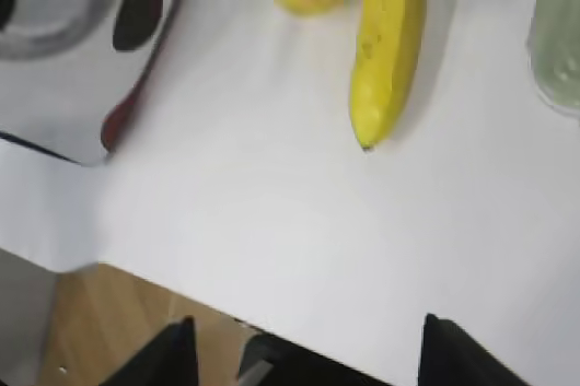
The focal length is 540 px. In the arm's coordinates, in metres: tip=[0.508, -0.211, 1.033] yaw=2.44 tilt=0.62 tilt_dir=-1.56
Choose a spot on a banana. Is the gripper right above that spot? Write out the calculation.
Banana: pixel (384, 61)
Where the gripper would land: (453, 292)
Gap right in the picture ≈ -0.029 m
Gap up in the picture ≈ 0.131 m
Picture right, in the arm's axes = (cos(yaw), sin(yaw)) = (cos(2.44), sin(2.44)) = (-0.764, 0.645)
Picture up, in the arm's axes = (-sin(yaw), cos(yaw)) = (-0.645, -0.764)
Move = gap right · picture right + gap up · picture up = -0.029 · (-0.764, 0.645) + 0.131 · (-0.645, -0.764) = (-0.062, -0.119) m
Goal = tip + move = (0.508, -0.211) + (-0.062, -0.119) = (0.446, -0.330) m
Distance to move = √((-0.062)² + (-0.119)²) = 0.134 m
Lined up (within 0.02 m)? 0.134 ≥ 0.02, so no
